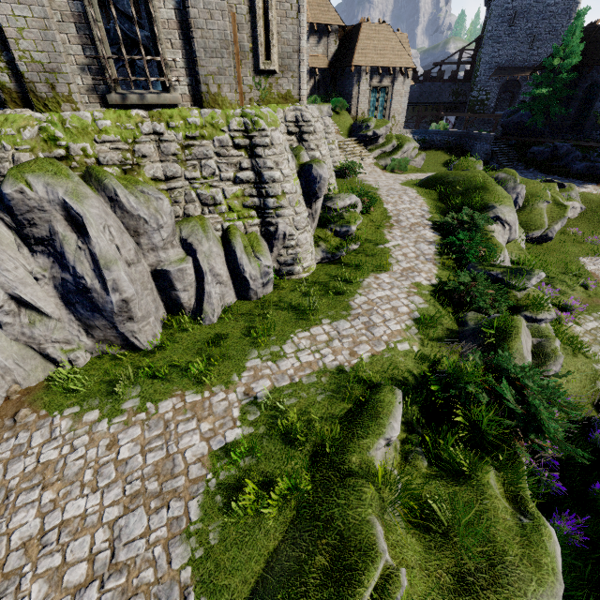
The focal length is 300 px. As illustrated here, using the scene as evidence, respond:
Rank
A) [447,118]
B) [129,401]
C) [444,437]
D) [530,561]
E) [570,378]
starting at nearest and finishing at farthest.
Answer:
1. [530,561]
2. [444,437]
3. [129,401]
4. [570,378]
5. [447,118]

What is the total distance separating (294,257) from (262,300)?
6.38ft

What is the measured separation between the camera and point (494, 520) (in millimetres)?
4480

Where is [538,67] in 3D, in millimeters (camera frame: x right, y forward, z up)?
(24704, 31062, 24025)

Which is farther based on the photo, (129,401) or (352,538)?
(129,401)

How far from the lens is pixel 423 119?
4788cm

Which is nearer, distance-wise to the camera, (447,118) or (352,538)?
(352,538)

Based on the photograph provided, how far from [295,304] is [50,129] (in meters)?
7.47

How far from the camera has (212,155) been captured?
339 inches

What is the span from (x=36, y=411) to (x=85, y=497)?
2.66m

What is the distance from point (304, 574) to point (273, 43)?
14.6m

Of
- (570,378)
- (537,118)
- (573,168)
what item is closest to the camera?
(570,378)

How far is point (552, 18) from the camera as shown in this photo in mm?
38781

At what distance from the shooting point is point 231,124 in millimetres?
8516

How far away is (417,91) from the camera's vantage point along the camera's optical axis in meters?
48.5

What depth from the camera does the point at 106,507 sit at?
503 cm

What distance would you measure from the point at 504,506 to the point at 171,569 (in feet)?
16.7

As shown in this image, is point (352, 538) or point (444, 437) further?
point (444, 437)

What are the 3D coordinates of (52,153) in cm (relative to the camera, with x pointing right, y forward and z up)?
(-592, 718, 351)

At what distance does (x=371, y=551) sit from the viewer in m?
3.93

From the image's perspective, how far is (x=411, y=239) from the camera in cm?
1298

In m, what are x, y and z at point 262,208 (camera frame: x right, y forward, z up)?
(-1.19, 9.61, 2.93)

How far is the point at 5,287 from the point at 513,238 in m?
18.6
